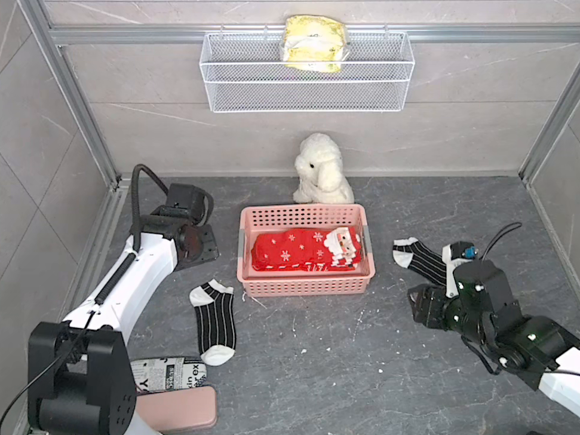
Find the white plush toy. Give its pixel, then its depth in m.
(318, 165), 0.993 m
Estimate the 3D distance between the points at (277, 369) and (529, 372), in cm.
49.1
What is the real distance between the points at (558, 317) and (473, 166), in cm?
47.4
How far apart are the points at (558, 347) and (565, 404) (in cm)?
6.6
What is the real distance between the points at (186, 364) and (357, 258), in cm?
42.9
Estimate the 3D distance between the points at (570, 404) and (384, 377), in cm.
40.5
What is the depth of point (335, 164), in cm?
98.1
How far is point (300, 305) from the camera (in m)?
0.978
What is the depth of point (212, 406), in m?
0.817
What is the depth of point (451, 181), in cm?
122.4
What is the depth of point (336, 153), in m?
0.999
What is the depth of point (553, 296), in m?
0.996
